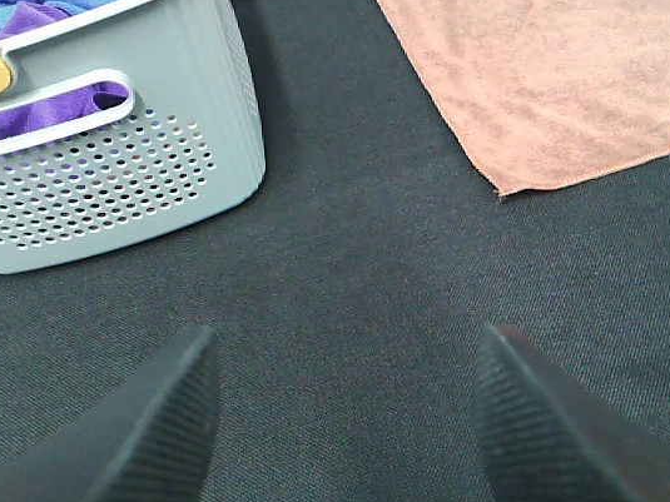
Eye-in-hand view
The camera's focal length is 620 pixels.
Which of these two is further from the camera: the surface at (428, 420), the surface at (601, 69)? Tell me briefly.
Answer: The surface at (601, 69) is further away.
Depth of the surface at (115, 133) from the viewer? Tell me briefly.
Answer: About 38cm.
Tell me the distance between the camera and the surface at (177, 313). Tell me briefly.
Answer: Somewhere near 43cm.
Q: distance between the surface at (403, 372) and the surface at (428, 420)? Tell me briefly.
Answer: ~3cm
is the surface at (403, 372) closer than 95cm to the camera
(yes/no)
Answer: yes
